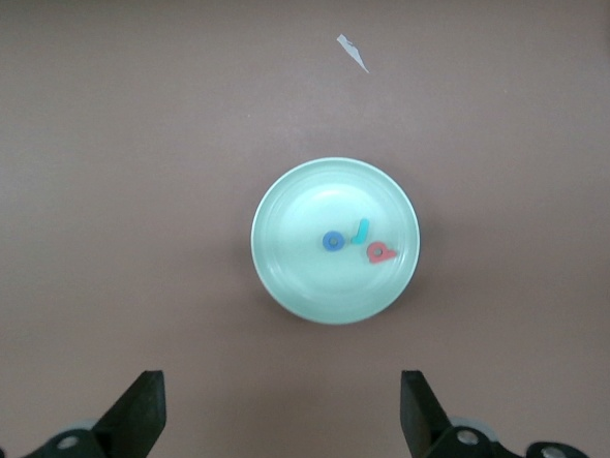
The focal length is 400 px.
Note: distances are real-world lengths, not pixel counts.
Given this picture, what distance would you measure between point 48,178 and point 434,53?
495 mm

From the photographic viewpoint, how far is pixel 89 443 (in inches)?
4.10

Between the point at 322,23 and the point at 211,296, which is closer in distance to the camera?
the point at 322,23

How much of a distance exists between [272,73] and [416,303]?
1.083ft

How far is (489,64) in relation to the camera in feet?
1.506

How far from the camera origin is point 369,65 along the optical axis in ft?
1.527

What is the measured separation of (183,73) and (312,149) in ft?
0.585

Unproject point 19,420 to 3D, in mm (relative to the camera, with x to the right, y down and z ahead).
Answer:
(-390, 261, 548)

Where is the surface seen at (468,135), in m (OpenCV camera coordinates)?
(0.194, -0.110, 0.471)

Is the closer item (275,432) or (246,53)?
(246,53)

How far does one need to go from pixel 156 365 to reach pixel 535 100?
0.574 meters

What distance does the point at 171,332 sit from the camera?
52.1cm

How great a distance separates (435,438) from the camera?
11.1 centimetres

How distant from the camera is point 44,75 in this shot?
48.5 cm

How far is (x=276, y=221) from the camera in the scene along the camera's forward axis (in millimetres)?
484

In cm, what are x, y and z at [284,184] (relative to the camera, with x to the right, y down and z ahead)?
(-2.4, -5.2, 47.2)

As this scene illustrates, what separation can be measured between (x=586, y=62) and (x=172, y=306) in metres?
0.578

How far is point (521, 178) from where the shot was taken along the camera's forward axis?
18.68 inches

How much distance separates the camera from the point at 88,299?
52.0cm

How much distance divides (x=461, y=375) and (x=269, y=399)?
251mm

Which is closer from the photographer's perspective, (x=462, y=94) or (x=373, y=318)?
(x=462, y=94)
